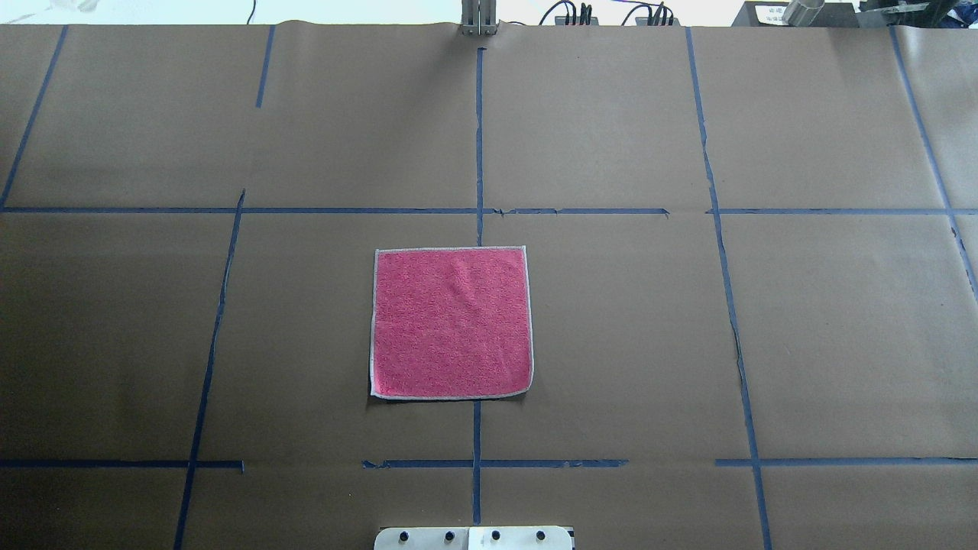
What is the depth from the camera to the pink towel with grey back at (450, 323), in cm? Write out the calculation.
Actual span ≈ 23.9 cm
Opposite edges: (448, 248), (452, 398)
Span in the image = √((452 - 448)² + (398 - 248)²) = 150 px
Focal length ≈ 530 px
Depth = focal length × actual span / span in the image = 530 × 23.9 / 150 = 84.4 cm
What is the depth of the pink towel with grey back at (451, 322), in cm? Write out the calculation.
Actual span ≈ 24.7 cm
Opposite edges: (371, 324), (531, 320)
Span in the image = √((531 - 371)² + (324 - 320)²) = 160 px
Depth = focal length × actual span / span in the image = 530 × 24.7 / 160 = 81.8 cm
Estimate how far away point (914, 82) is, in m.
0.996
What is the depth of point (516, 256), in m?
0.868
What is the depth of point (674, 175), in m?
0.931
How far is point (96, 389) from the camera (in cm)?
78.9
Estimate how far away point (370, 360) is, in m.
0.806
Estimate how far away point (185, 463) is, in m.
0.751
